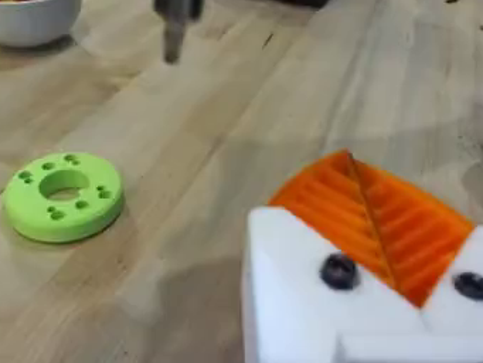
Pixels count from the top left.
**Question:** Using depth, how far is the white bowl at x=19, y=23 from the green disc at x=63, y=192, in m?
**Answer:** Approx. 0.255 meters

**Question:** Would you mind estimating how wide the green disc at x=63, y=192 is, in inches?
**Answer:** Approx. 3.4 inches

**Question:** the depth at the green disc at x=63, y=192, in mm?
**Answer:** Approx. 417 millimeters

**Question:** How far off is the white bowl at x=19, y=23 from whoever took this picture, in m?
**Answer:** Approx. 0.576 meters

